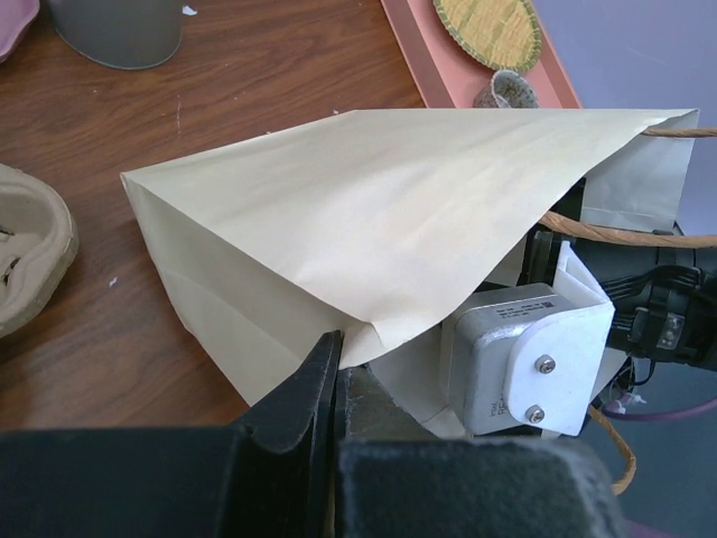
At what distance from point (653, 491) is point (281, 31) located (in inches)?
26.64

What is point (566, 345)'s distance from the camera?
4.99 inches

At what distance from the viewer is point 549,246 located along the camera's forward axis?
17.0 cm

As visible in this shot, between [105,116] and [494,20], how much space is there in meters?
0.49

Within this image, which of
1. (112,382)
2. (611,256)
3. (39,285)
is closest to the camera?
(611,256)

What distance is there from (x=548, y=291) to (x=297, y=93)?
0.38m

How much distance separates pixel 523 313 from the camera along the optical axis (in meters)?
0.13

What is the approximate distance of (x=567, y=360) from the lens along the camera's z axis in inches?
5.10

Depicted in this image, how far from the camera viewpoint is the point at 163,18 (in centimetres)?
35.4

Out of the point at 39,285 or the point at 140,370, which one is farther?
the point at 140,370

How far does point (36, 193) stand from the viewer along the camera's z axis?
0.27m

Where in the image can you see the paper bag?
(370, 224)

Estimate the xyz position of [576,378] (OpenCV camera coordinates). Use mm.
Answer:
(65, 33, 134)

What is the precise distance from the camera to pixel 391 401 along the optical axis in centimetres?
9.1

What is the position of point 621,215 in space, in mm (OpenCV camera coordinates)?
(120, -27, 203)

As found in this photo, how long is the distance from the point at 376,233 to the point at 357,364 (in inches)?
2.28

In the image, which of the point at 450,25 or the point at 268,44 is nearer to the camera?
the point at 268,44

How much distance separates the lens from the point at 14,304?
0.25 metres
